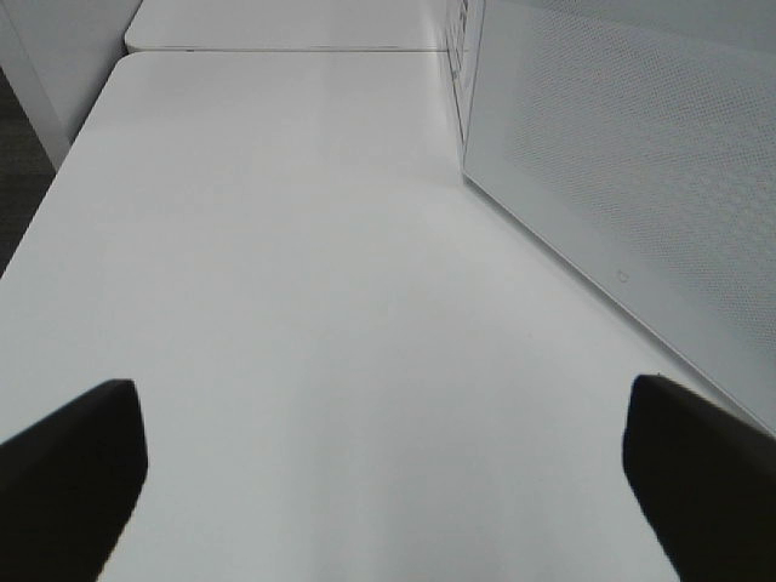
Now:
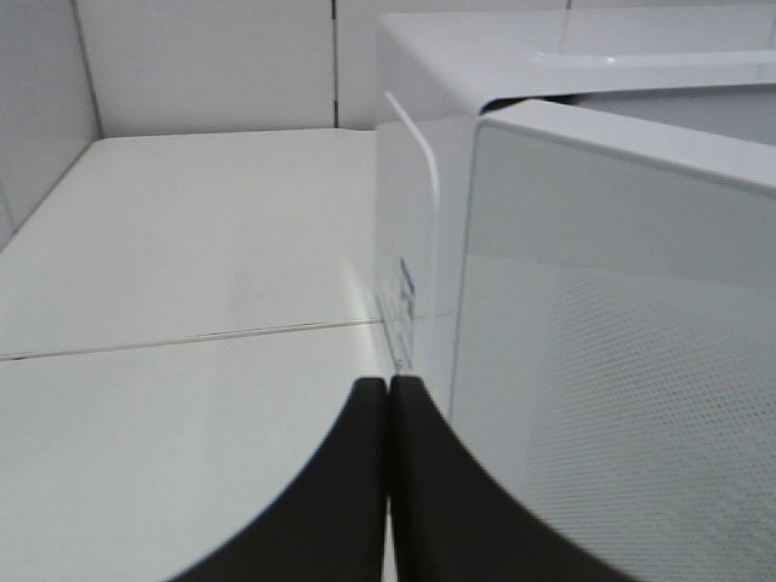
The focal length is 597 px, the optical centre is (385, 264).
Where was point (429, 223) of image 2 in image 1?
out of view
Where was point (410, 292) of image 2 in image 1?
[465, 10]
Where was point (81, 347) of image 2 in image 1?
[231, 47]
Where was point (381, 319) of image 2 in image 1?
[446, 48]
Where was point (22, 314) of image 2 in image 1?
[186, 21]
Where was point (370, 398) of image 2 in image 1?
on the gripper
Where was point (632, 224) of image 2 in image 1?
out of view
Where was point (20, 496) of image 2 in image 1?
[209, 126]
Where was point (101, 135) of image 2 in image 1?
out of view
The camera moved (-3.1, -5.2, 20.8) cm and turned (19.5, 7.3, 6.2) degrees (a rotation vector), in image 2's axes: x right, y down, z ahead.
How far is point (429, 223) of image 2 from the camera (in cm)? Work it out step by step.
Same point in image 1: out of view, so can't triangulate
Depth ≈ 29.6 cm
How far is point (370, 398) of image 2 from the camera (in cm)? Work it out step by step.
Same point in image 1: it moves with the camera, so can't triangulate
Depth ≈ 10.5 cm
